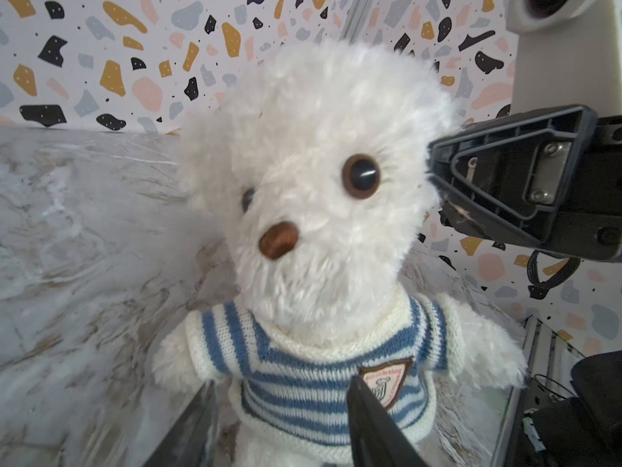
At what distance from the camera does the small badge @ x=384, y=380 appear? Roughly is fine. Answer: The depth is 15 cm.
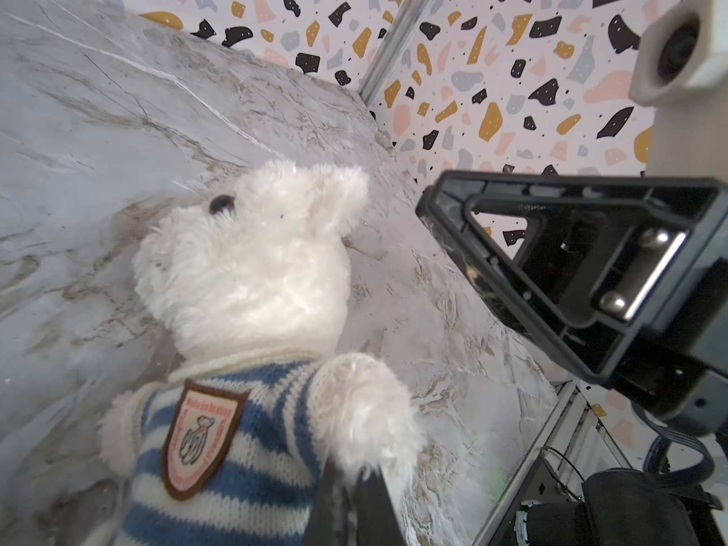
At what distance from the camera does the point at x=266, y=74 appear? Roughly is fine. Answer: The depth is 53 cm.
